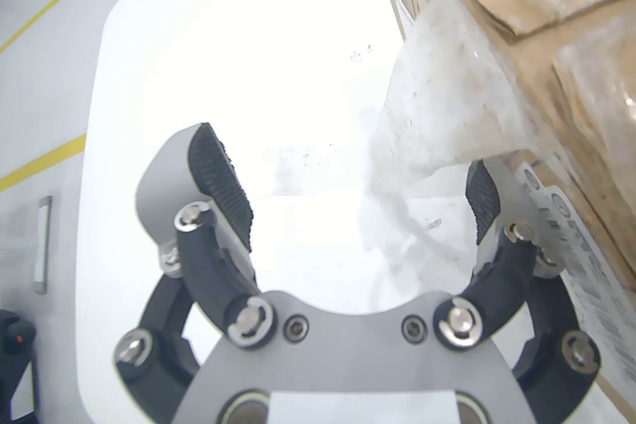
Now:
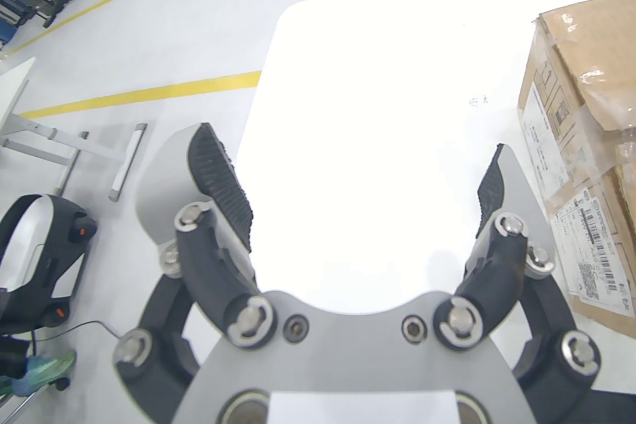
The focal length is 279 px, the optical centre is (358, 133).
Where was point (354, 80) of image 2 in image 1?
[198, 76]
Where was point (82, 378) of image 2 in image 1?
out of view
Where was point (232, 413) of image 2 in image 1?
on the gripper
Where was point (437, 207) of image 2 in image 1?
[333, 227]
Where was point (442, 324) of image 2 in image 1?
on the gripper
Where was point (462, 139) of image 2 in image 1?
[347, 116]
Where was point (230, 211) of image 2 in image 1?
on the gripper
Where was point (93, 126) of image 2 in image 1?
out of view
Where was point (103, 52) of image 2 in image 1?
out of view
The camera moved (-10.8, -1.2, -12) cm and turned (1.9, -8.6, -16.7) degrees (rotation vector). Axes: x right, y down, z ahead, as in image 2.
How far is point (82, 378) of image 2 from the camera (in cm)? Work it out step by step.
In image 1: out of view, so can't triangulate
Depth ≈ 112.9 cm
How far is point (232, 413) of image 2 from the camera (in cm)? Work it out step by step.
In image 1: it moves with the camera, so can't triangulate
Depth ≈ 5.1 cm
